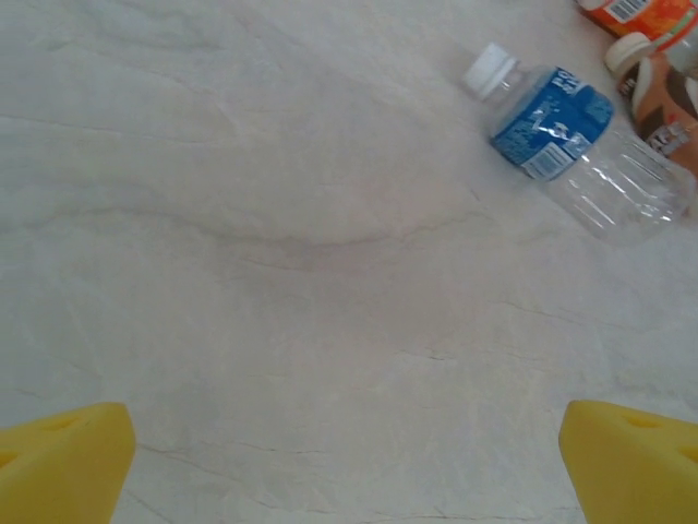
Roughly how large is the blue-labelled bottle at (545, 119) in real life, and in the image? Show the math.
Physical size ≈ 15.8 cm
Edges: (477, 59), (666, 224)
Size in pixels = √((666 - 477)² + (224 - 59)²) = 251 px
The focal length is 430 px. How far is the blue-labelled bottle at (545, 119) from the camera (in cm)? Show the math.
Depth = focal length · physical size / size in pixels = 430 · 15.8 / 251 = 27.1 cm
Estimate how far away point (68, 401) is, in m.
0.182
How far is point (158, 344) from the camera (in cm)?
20.0
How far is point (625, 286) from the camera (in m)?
0.308
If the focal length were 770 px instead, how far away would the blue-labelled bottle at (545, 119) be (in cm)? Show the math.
Depth = focal length · physical size / size in pixels = 770 · 15.8 / 251 = 48.5 cm
